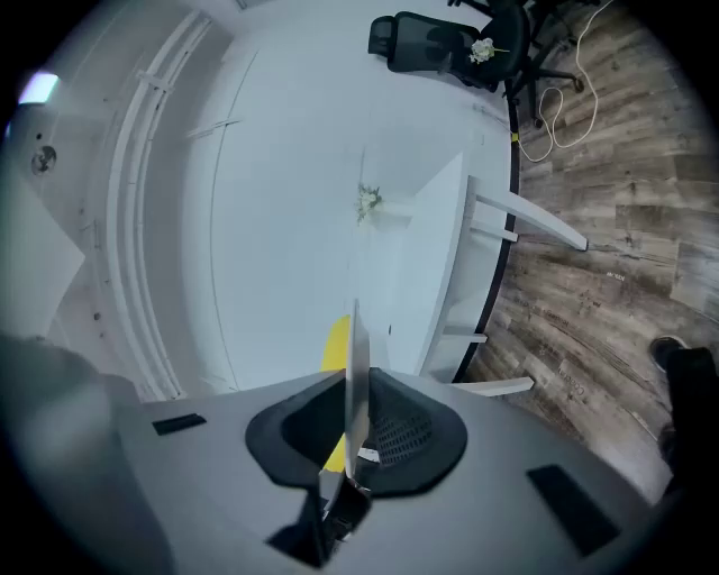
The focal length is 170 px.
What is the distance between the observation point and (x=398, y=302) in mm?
938

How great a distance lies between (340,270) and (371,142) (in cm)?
84.8

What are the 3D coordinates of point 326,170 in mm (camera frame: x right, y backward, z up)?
(-212, -931, 726)

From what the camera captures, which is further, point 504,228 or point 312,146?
point 504,228

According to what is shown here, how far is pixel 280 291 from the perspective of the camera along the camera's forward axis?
3.793 ft

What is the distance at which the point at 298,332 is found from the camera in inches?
48.85

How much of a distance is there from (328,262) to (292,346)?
754 mm

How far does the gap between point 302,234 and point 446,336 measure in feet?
4.110

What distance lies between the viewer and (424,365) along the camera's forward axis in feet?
1.713

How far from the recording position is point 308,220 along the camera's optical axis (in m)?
1.021

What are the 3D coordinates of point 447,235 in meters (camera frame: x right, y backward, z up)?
(0.244, -0.434, 0.143)

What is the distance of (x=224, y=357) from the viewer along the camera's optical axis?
137.7 centimetres

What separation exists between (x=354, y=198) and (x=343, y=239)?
0.877ft

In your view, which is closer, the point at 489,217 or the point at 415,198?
the point at 415,198

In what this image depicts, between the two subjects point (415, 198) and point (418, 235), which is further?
point (415, 198)

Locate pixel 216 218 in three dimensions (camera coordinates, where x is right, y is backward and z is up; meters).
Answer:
(-1.111, -1.029, 0.524)

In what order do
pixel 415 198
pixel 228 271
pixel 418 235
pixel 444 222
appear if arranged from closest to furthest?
pixel 444 222
pixel 418 235
pixel 415 198
pixel 228 271

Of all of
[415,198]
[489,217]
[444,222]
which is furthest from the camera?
[489,217]

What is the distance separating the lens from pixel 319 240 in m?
1.053

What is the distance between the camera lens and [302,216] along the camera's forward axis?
101.4cm

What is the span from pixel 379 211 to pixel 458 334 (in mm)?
1073

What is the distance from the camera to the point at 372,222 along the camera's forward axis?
39.69 inches

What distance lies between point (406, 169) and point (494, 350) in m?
1.389
